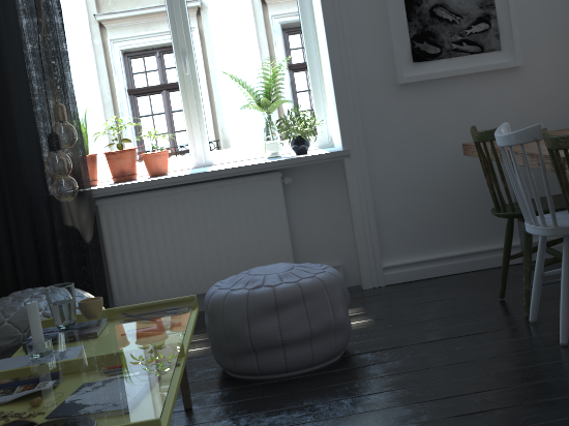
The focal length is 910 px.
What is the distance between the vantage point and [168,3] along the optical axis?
525cm

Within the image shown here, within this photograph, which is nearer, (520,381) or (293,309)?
(520,381)

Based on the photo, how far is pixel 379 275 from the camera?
4.96 m

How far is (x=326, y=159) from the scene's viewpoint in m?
4.88

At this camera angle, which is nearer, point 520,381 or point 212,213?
point 520,381

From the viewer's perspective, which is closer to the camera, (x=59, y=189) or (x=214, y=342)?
(x=59, y=189)

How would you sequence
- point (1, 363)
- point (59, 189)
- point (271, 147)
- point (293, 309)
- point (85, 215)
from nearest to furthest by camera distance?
point (59, 189) < point (293, 309) < point (85, 215) < point (271, 147) < point (1, 363)

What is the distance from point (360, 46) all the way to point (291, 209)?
3.19ft

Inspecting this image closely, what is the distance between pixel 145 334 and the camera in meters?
8.96

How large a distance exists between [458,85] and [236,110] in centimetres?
131

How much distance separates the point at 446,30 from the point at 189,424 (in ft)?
8.73

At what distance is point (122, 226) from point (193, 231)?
38 cm

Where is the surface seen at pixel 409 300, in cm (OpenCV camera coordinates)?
(62, 43, 455)

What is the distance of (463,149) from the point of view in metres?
4.70

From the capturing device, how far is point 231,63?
5314 mm

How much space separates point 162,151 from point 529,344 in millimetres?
2394

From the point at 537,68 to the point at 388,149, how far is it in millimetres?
930

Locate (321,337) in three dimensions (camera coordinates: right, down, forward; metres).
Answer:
(0.15, 0.49, 3.60)

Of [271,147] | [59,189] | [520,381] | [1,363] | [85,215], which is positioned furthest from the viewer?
[1,363]

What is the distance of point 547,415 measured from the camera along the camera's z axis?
2.77m

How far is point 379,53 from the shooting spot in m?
4.85

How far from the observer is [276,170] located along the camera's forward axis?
501cm

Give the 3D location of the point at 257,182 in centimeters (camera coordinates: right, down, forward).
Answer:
(-15, -17, 493)
